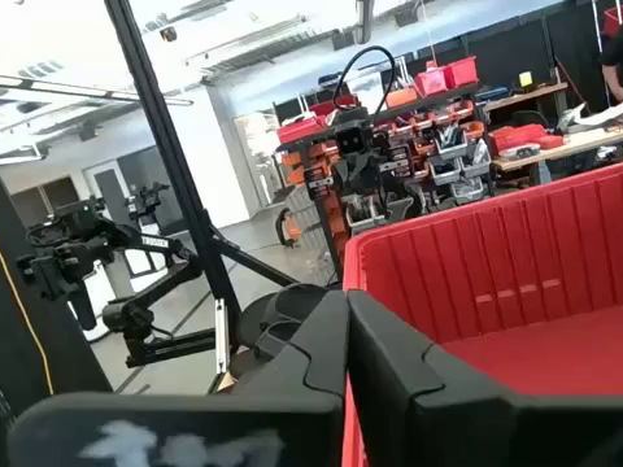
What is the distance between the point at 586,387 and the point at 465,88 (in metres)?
1.94

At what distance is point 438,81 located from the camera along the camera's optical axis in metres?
2.16

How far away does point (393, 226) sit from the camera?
59.5 cm

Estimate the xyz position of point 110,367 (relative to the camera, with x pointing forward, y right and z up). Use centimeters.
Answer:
(306.7, -149.8, -100.2)

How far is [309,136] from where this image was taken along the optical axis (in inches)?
100.63

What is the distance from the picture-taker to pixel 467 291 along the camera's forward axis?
1.953 feet

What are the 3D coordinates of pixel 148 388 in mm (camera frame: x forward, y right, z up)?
(2619, -1037, -985)

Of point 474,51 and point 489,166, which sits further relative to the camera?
point 474,51

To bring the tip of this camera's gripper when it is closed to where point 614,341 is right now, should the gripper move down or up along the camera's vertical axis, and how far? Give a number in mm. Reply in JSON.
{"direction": "down", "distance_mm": 113}

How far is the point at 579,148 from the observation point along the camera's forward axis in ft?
6.79

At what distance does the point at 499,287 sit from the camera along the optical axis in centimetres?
58.8

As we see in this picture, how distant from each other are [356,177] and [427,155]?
1.69 metres

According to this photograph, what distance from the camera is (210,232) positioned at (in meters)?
0.83

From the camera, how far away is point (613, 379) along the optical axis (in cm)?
45.9

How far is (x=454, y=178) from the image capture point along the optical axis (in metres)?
2.21

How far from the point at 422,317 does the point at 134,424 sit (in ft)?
2.00

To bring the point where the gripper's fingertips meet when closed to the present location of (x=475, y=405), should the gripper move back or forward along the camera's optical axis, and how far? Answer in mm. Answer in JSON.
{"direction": "back", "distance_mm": 66}

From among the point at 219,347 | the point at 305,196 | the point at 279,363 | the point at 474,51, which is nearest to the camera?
the point at 279,363

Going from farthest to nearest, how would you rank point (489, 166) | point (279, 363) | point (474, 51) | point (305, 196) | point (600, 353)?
point (474, 51) > point (305, 196) > point (489, 166) > point (600, 353) > point (279, 363)

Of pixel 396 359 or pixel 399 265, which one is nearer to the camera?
pixel 396 359

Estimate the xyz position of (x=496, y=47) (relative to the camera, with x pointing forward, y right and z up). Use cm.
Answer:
(395.5, 173.2, 174.8)

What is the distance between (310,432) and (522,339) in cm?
62.3

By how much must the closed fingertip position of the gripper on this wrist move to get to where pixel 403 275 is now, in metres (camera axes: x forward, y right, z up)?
(0.492, 0.121, -0.041)

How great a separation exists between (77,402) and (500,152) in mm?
2477

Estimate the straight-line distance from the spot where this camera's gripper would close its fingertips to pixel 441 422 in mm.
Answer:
60

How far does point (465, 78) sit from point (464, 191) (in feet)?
1.88

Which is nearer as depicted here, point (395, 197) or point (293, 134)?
point (395, 197)
